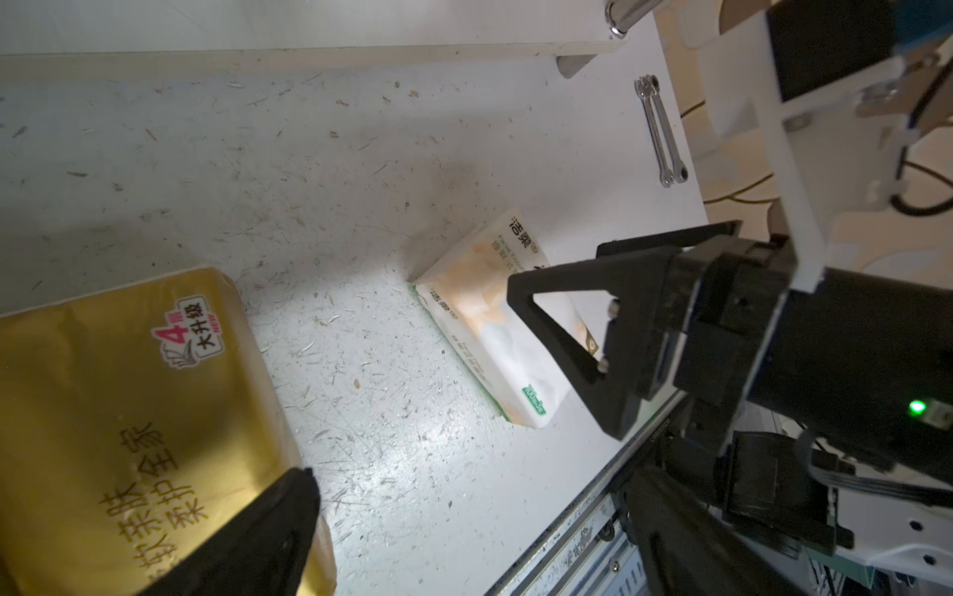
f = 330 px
Please report the left/right offset of the white pack from the gripper. Reply in plain English.

9 mm to the left to line up with the white pack.

Give me the range from the camera to the white pack. Reply in plain English.

Roughly 229 mm from the viewpoint.

